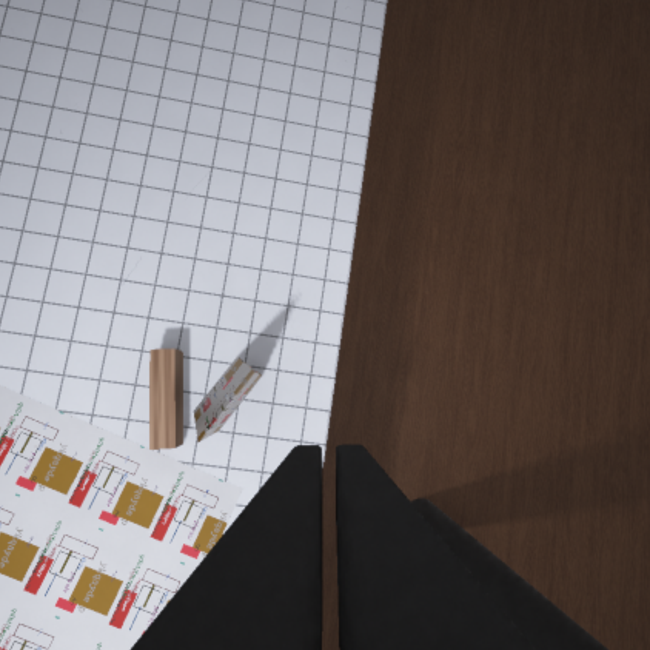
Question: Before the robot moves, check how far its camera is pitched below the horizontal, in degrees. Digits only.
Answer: 80

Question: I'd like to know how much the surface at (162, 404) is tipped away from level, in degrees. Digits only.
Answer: 0

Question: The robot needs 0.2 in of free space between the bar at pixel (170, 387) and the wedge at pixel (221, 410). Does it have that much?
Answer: Yes

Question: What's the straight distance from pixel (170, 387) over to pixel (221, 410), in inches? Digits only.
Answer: 2.9

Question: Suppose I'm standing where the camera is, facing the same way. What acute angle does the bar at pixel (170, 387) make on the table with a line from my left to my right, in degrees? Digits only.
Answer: 88

